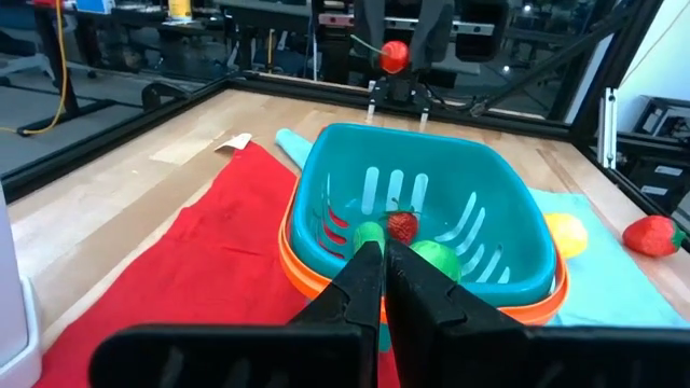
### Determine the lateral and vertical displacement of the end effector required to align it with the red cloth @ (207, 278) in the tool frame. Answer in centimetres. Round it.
left by 12 centimetres; down by 10 centimetres

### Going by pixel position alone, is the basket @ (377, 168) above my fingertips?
yes

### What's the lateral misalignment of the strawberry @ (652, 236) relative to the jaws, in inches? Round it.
right by 12 inches

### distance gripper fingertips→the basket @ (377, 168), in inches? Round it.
11 inches

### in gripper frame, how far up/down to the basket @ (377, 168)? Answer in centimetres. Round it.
down by 4 centimetres

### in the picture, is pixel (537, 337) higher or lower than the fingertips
lower

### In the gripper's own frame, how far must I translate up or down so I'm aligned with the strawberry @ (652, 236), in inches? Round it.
down by 4 inches

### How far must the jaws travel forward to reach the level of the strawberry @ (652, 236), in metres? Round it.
0.23 metres

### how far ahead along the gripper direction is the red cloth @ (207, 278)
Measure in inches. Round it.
5 inches

